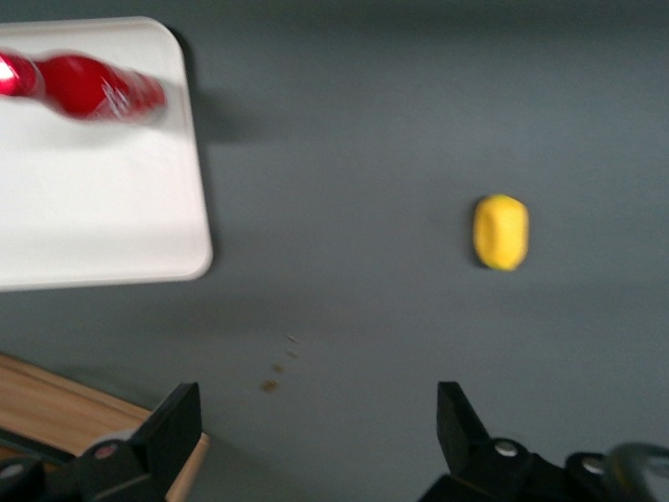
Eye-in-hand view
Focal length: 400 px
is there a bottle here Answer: yes
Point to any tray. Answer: x=95, y=209
